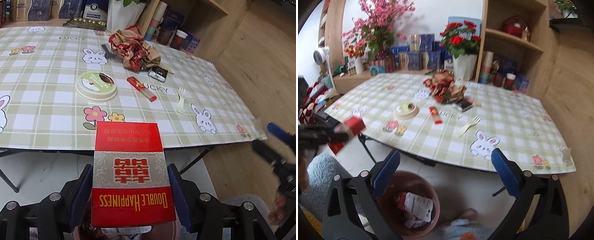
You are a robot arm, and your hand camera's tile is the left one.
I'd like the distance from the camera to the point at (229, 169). The distance between the lens and the point at (229, 169) is 32.5 in.
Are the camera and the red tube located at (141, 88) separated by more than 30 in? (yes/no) No.
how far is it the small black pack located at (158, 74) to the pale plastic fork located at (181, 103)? Measured in 3D, the distance from the small black pack located at (158, 74) to the pale plastic fork located at (181, 103) is 4.1 in.
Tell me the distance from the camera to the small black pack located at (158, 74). In camera coordinates, the small black pack located at (158, 74) has a depth of 16.9 in.
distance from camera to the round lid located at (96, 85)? The camera sees the round lid located at (96, 85) at a depth of 11.6 in.
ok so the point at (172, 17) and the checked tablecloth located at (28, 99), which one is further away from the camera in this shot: Between the point at (172, 17) and the checked tablecloth located at (28, 99), the greater distance from the camera belongs to the point at (172, 17).
